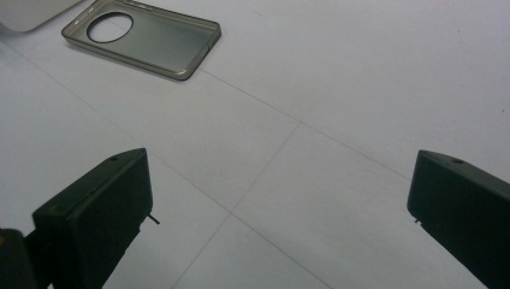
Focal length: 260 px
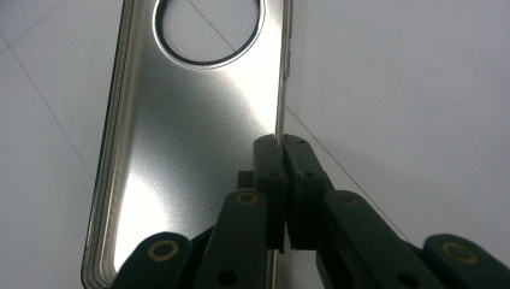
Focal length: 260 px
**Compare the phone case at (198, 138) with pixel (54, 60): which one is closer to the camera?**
the phone case at (198, 138)

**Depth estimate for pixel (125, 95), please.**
10.6cm

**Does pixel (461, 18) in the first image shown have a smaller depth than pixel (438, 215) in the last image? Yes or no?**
no

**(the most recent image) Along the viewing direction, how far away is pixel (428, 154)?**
10.4cm

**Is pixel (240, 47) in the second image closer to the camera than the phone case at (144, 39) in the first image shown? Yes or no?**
yes

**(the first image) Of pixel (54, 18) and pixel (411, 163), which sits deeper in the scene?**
pixel (54, 18)

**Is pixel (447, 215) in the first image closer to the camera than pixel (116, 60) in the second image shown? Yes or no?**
yes

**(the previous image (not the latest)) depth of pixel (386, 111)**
21.5cm

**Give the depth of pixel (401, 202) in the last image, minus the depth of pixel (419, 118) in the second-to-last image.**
-10.7cm

